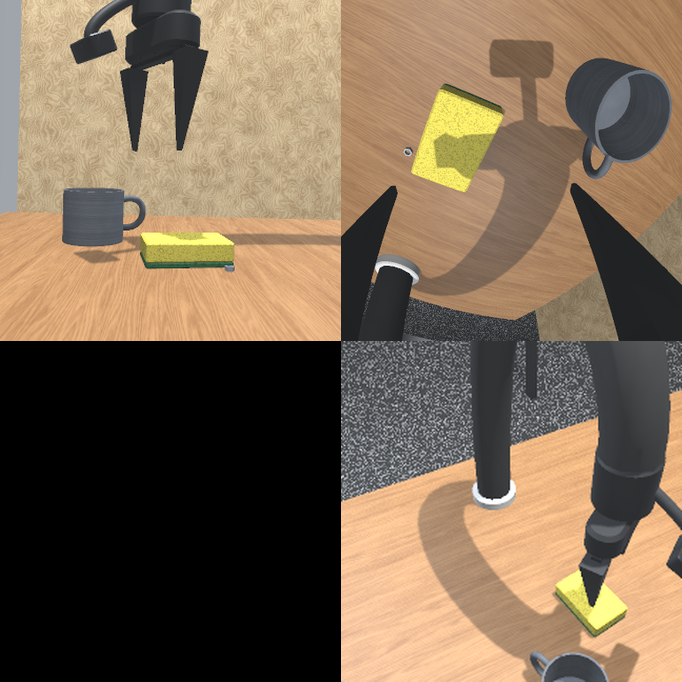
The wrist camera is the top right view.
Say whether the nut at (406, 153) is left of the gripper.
Yep
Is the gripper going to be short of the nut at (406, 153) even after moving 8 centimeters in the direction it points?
Yep
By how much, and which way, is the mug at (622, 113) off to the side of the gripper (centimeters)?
Just about 16.8 centimeters to the right.
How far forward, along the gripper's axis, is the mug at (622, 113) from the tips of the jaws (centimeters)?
Looks like 12.9 centimeters.
